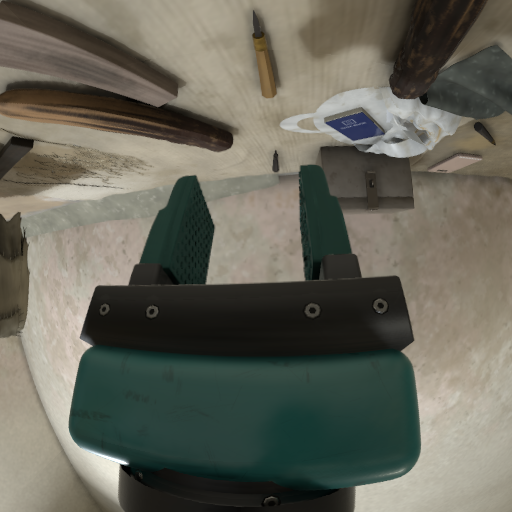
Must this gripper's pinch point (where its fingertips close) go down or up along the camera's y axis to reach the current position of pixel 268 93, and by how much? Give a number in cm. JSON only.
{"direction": "up", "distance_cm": 11.9}

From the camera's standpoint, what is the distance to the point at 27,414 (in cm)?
84.5

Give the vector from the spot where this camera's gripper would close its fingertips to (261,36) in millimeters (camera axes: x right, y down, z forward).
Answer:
(6, -121, 7)

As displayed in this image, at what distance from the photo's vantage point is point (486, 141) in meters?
0.286

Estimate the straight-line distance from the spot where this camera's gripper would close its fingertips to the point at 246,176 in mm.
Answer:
499

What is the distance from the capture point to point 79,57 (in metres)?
0.110

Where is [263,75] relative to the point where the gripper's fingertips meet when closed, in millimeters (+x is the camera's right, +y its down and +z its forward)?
(8, -119, 52)

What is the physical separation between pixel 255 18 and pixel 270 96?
0.096m

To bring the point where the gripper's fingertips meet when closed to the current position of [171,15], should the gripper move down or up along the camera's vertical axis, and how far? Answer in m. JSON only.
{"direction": "up", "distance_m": 0.123}

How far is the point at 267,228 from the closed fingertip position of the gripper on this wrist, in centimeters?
51.0

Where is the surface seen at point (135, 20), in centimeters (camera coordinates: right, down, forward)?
(-7.6, -14.9, 10.6)

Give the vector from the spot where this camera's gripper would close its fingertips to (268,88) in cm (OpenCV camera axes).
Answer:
(1.3, -12.0, 7.1)

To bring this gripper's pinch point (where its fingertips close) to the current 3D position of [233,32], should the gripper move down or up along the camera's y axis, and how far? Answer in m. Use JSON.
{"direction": "up", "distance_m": 0.127}

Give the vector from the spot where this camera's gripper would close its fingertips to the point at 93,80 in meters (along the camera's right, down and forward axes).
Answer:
(-0.121, -0.104, 0.012)

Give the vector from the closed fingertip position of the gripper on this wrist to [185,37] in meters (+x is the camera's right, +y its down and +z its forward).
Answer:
(-0.047, -0.124, 0.006)

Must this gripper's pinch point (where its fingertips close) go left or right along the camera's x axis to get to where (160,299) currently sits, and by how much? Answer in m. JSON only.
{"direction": "left", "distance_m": 0.025}

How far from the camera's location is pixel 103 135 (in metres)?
0.273

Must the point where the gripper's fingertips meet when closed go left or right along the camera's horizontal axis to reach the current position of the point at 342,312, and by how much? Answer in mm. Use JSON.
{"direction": "right", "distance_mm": 23}
